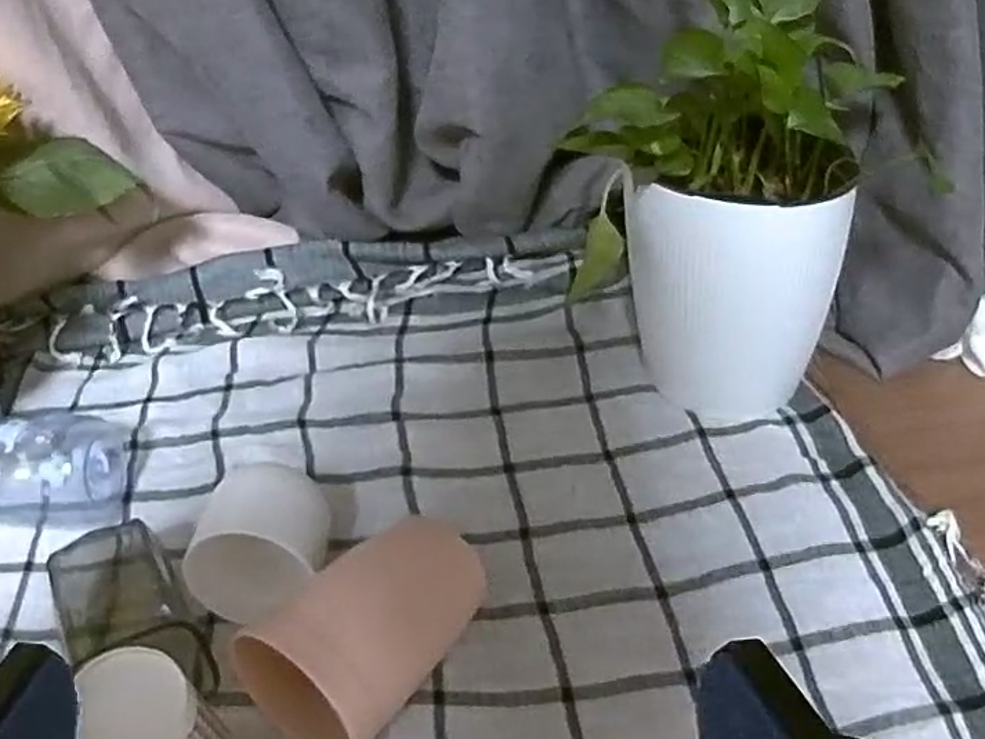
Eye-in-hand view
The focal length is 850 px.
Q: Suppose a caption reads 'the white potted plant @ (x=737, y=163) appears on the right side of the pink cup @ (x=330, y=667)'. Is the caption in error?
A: no
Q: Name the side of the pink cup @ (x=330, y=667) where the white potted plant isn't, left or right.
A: left
